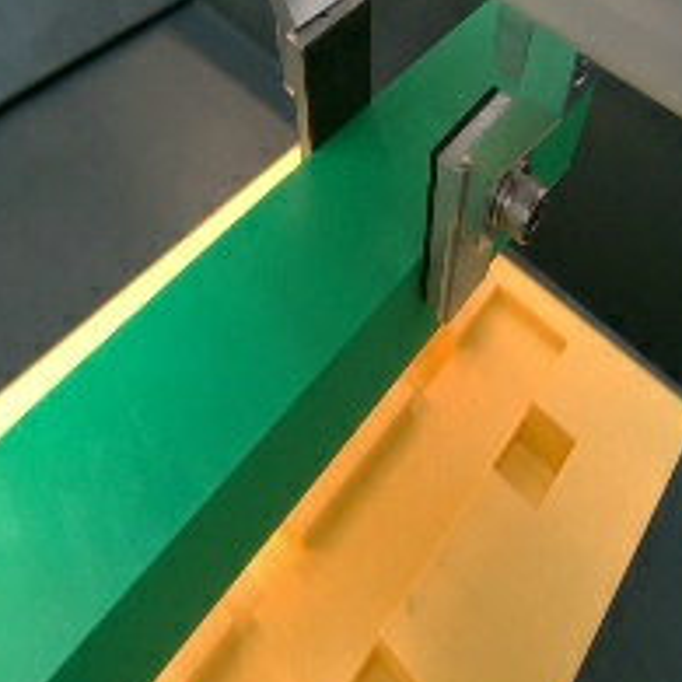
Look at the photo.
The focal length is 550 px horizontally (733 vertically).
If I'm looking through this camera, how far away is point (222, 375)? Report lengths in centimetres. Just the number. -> 10.9
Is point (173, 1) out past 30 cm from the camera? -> Yes.
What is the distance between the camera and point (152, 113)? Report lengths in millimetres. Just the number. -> 420
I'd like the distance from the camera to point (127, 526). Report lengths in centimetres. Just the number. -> 9.6
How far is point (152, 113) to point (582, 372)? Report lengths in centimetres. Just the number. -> 33.9
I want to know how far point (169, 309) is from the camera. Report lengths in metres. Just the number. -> 0.116
